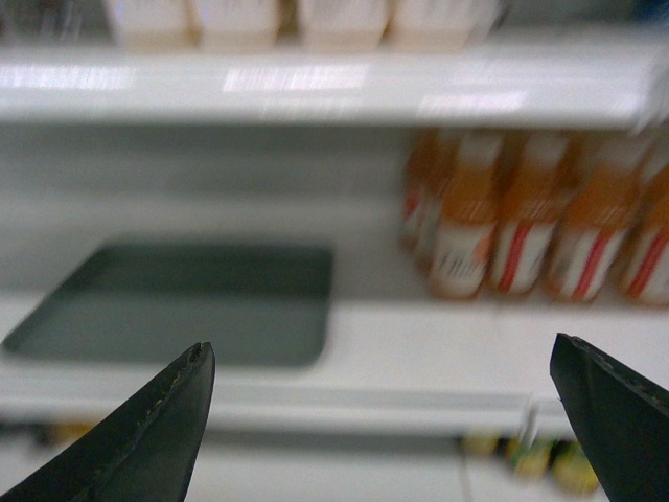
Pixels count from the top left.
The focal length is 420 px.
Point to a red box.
red box not found
